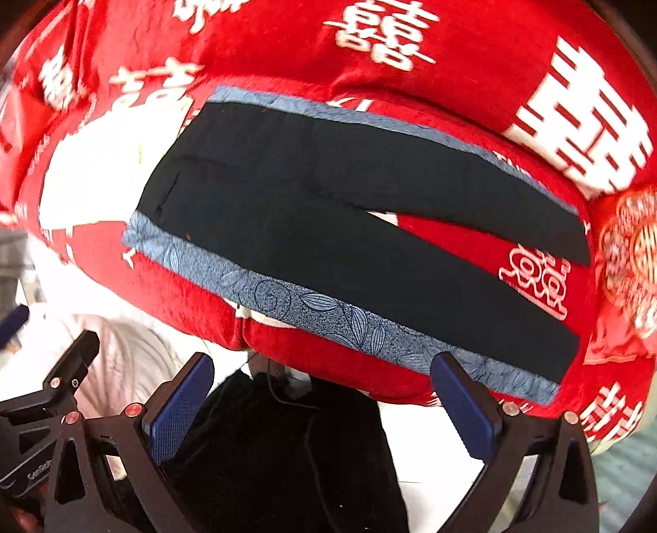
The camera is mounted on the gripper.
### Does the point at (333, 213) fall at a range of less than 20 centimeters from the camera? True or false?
false

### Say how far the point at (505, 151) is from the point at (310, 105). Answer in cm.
Roughly 37.2 centimeters in a straight line.

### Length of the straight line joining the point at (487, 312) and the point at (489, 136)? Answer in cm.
32.9 centimeters or so.

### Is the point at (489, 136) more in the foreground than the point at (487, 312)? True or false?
false

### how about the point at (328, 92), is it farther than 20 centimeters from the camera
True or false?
true

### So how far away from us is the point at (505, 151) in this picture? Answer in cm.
About 36.8 centimeters from the camera.

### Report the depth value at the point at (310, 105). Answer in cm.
Close to 39.2 centimeters.

